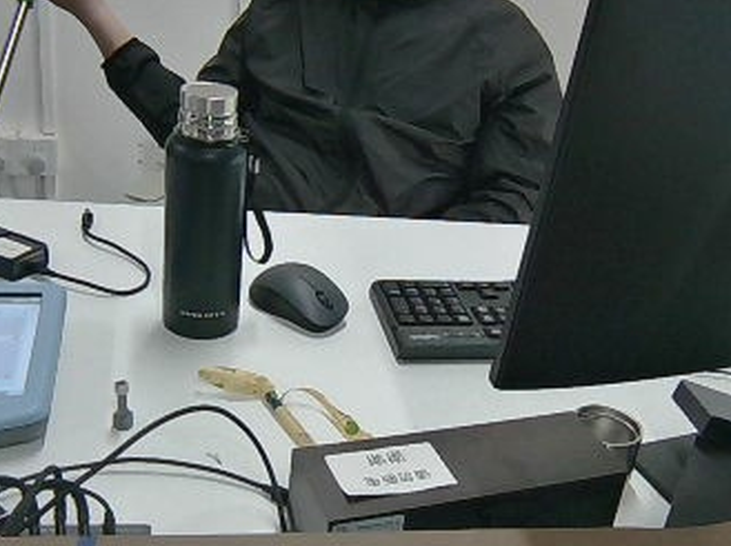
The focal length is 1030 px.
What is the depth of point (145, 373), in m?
0.881
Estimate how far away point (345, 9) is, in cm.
152.5
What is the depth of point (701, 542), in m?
0.612
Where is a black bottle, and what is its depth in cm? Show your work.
Location: (207, 158)
Endpoints: (203, 336), (207, 83)
Apparent span = √((207 − 203)² + (336 − 83)²) = 253 px
True span ≈ 22.7 cm
Depth = focal length × true span / apparent span = 1030 × 22.7 / 253 = 92.4 cm
